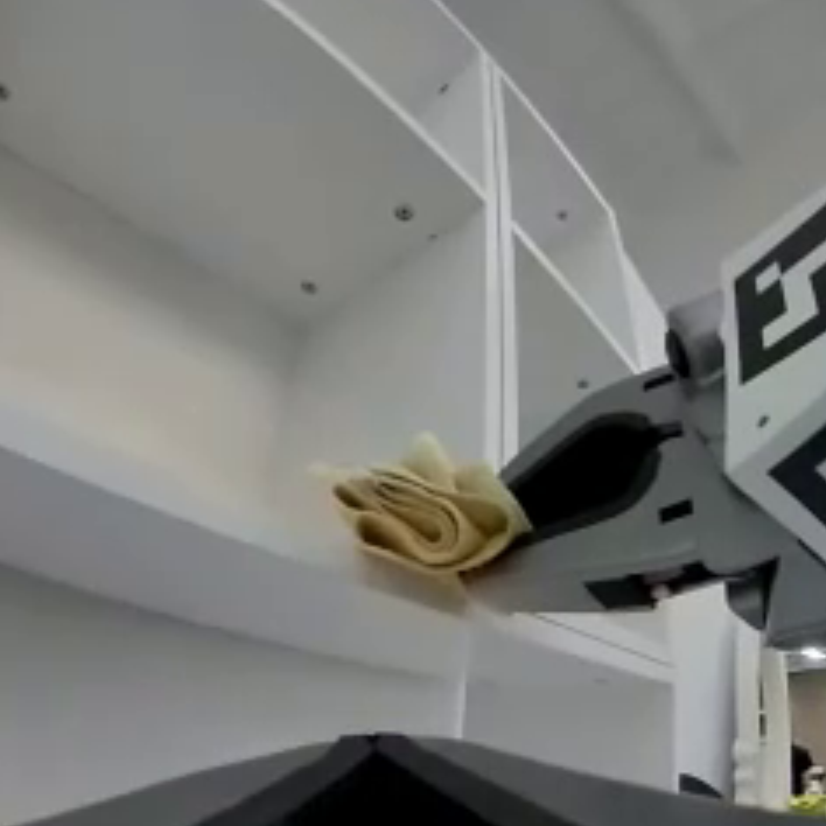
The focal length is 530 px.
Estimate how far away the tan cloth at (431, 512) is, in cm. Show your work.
True span ≈ 5.1 cm
Edge pixels: (403, 460), (464, 571)
Apparent span = √((464 - 403)² + (571 - 460)²) = 127 px
Distance = focal length · true span / apparent span = 530 · 5.1 / 127 = 21.3 cm
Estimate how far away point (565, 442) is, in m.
0.22
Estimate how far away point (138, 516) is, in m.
0.17
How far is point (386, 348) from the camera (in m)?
0.41
